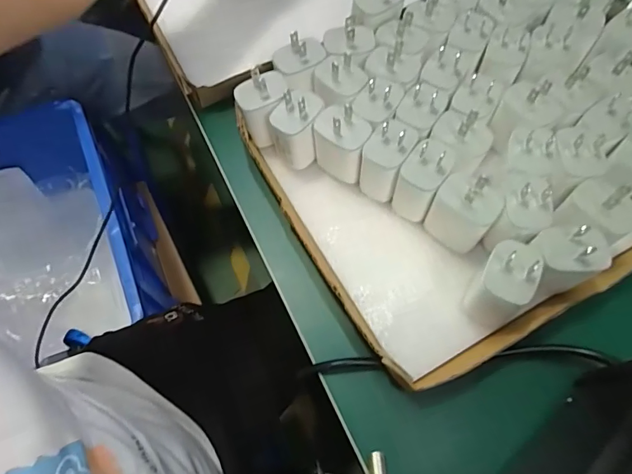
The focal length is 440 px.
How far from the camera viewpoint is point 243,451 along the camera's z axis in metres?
0.451

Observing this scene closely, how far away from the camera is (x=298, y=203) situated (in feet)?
1.121

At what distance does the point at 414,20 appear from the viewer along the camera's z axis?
0.344 meters

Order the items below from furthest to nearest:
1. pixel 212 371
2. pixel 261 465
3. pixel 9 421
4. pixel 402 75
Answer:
pixel 212 371 > pixel 261 465 > pixel 402 75 > pixel 9 421

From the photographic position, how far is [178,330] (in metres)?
0.506

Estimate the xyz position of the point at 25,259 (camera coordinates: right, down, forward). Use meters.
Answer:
(-0.502, 0.039, 0.753)

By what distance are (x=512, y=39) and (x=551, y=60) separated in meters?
0.033

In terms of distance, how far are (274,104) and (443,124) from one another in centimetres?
12.3

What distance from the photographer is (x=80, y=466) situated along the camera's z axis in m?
0.228

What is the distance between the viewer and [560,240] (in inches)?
10.46

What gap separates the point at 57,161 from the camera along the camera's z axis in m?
0.785

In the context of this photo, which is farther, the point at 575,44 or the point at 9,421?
the point at 575,44

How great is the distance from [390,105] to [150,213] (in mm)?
740

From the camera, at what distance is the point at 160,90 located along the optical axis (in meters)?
0.726

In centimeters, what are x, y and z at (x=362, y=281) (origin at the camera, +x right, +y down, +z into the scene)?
(3.3, 3.2, 30.9)

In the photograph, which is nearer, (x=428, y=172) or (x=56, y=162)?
(x=428, y=172)

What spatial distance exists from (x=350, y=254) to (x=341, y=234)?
1.8 cm

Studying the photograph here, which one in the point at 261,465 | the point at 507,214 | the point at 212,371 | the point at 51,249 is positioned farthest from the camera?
the point at 51,249

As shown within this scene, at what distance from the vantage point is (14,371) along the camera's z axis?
0.215 metres

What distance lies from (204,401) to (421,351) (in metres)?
0.292

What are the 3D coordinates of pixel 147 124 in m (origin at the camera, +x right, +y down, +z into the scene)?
(-0.506, -0.337, 1.309)

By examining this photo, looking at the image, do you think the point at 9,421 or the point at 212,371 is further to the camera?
the point at 212,371

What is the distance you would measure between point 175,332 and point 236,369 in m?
0.084
